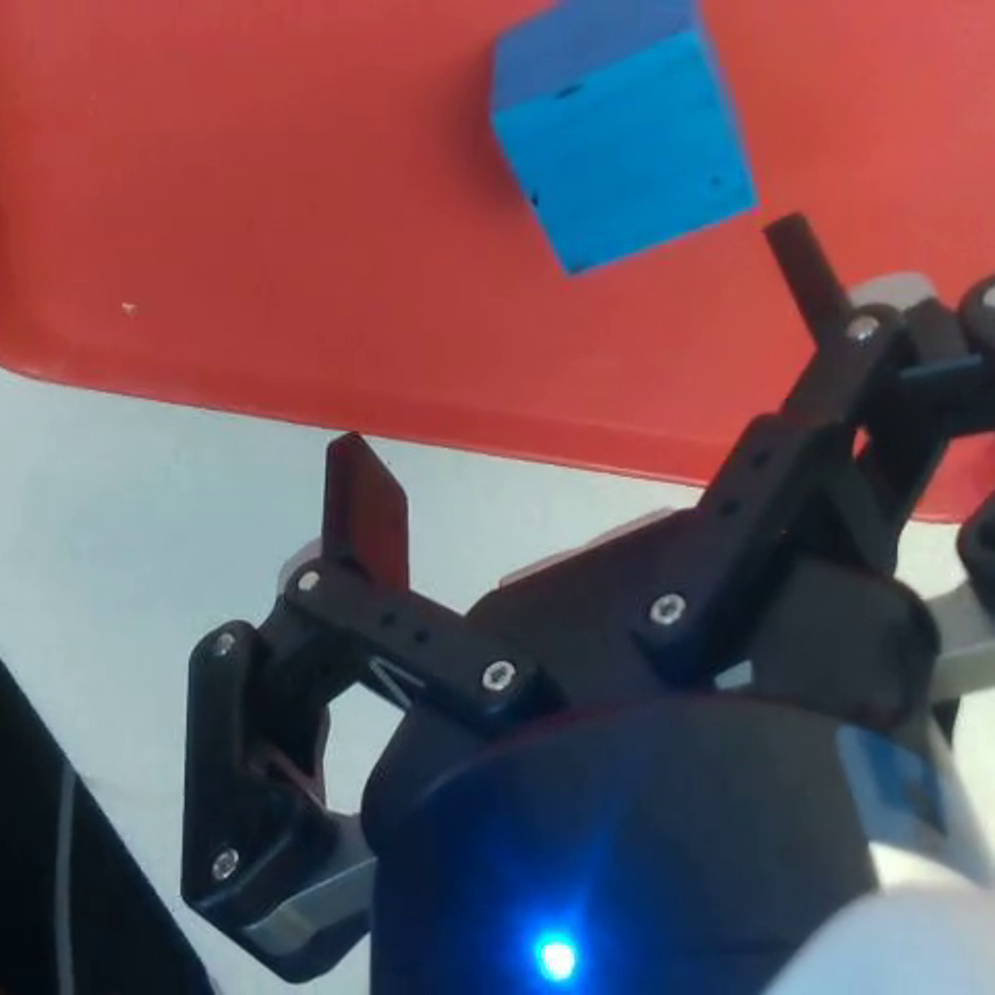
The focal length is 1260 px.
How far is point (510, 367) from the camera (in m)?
0.412
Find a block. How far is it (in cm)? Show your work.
Location: (610, 108)
Opposite edges: (509, 161), (722, 81)
Span in the image = √((722 − 509)² + (161 − 81)²) = 228 px
Real span ≈ 5.2 cm
Depth = focal length × real span / span in the image = 1260 × 5.2 / 228 = 28.7 cm
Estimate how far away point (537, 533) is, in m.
0.468
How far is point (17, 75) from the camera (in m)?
0.357
